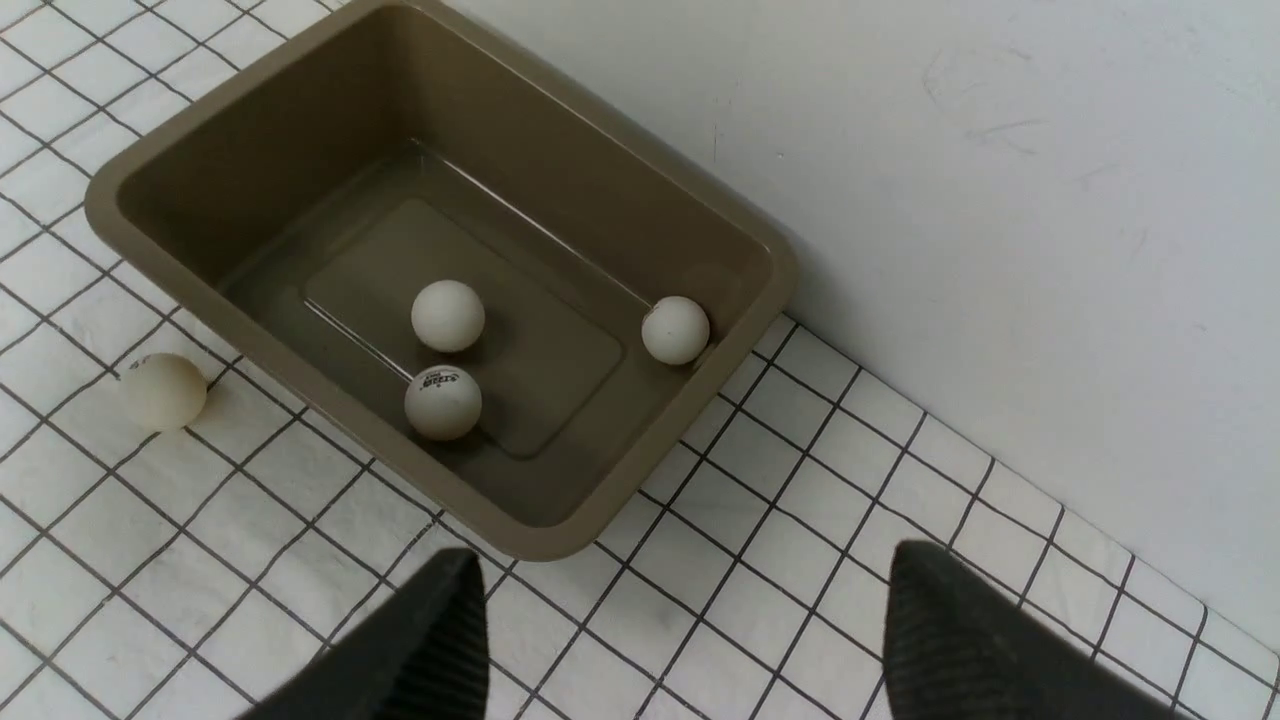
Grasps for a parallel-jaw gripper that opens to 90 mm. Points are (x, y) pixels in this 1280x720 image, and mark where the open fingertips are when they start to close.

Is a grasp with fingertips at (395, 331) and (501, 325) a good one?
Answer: Yes

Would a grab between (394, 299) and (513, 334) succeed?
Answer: No

